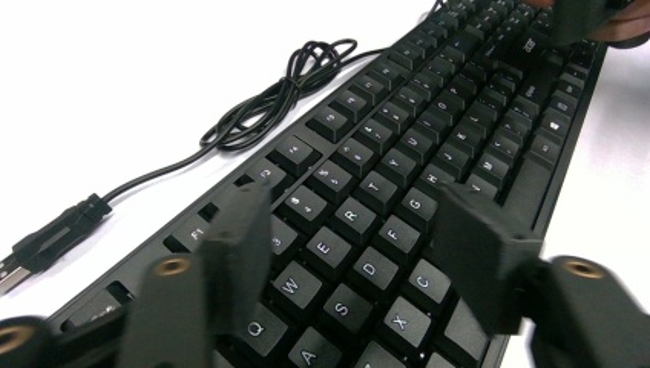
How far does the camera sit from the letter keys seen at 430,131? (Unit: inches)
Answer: Around 6.8 inches
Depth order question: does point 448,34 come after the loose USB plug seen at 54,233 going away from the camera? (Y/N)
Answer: Y
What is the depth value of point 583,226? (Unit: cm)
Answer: Around 17.1 centimetres
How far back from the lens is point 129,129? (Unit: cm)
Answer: Around 17.5 centimetres
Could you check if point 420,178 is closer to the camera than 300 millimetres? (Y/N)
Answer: Y
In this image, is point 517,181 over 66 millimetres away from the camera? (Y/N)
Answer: Y
